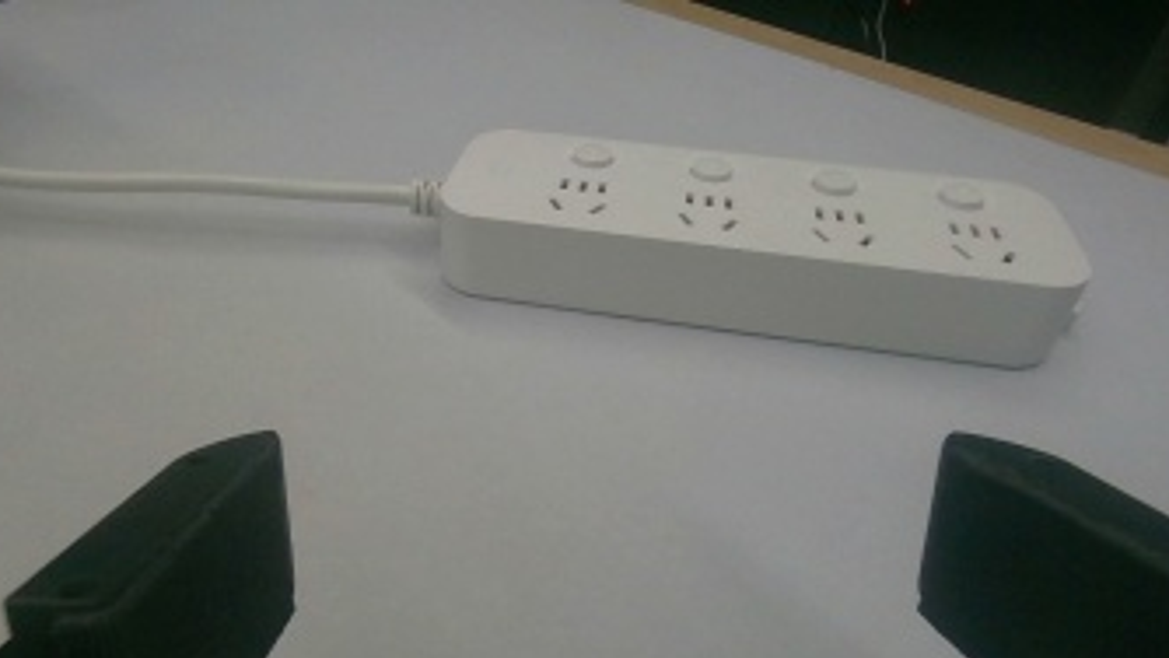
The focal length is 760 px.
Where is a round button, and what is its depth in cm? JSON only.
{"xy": [589, 155], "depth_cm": 26.5}
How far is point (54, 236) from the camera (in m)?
0.28
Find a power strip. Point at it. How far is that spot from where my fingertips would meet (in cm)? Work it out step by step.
Where the fingertips would meet: at (580, 463), depth ≈ 11.2 cm
Power strip: at (792, 250), depth ≈ 22.7 cm
Ahead = object depth − fingertip depth = 22.7 − 11.2 = 11.5 cm
Right of the fingertips ≈ 7.3 cm
Down from the fingertips ≈ -5.7 cm
Straight-line distance = √(ahead² + right² + down²) = √(11.5² + 7.3² + (-5.7)²) = 14.8 cm
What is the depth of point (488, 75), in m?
0.41
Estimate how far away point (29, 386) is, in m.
0.22
